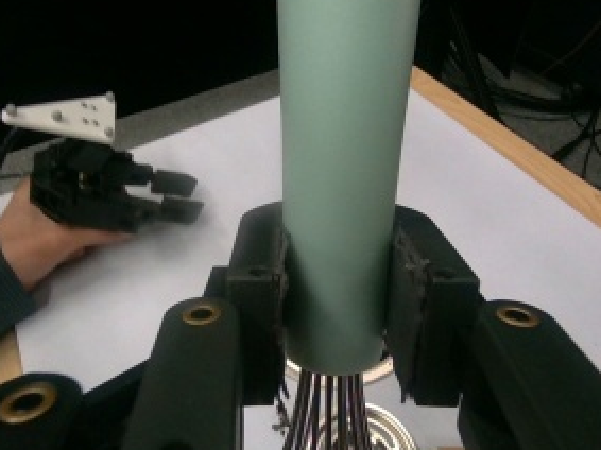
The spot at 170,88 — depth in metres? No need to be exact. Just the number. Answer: 1.4
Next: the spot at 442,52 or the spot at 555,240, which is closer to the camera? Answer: spot at 555,240
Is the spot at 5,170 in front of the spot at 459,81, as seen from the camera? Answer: yes
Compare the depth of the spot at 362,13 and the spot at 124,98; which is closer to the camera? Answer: spot at 362,13
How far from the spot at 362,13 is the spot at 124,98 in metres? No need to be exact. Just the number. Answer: 1.4
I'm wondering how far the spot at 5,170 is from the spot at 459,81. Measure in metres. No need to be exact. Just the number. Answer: 1.5
